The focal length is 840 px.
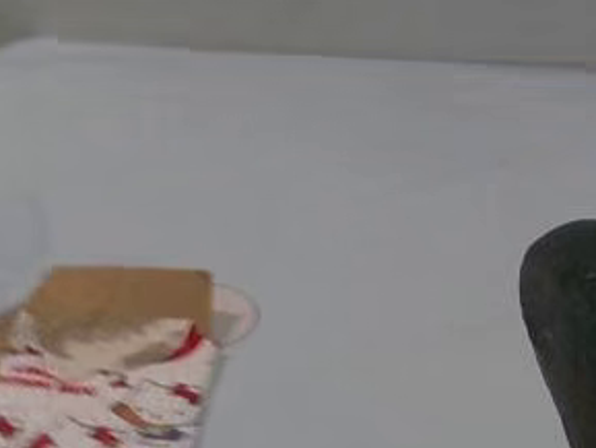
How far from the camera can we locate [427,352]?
0.312 metres

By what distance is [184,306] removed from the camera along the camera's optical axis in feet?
1.019

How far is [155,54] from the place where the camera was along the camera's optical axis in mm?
811

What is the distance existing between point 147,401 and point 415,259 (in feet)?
0.502

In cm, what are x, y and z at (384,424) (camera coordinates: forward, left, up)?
(27.5, -2.7, -6.4)

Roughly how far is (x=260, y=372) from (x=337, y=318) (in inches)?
1.85

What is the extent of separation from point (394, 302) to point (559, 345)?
0.808 feet

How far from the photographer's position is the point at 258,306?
1.111 feet

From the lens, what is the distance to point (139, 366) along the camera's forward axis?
0.285 meters

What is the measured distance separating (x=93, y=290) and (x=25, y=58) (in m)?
0.539

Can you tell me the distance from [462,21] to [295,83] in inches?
6.98

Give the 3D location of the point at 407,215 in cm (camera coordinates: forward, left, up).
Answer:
(42.3, -5.2, 0.4)

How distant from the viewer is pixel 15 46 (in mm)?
815

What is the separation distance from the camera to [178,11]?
0.820m

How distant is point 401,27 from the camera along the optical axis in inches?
32.44

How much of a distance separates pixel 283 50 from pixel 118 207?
0.434m

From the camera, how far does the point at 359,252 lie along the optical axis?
385mm

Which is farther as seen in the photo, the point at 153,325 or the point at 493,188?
the point at 493,188

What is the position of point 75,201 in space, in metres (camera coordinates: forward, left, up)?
(0.437, 0.119, 0.012)
